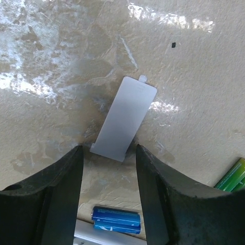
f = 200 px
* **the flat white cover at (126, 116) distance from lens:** 0.141 m.
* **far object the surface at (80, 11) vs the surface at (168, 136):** The surface at (168, 136).
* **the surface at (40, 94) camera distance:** 0.129 m.
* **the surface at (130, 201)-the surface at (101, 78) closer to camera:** The surface at (101, 78).
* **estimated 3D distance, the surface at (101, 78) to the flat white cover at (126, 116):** 0.032 m.
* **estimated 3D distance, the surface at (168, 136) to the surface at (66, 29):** 0.099 m.
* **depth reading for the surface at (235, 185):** 0.165 m.
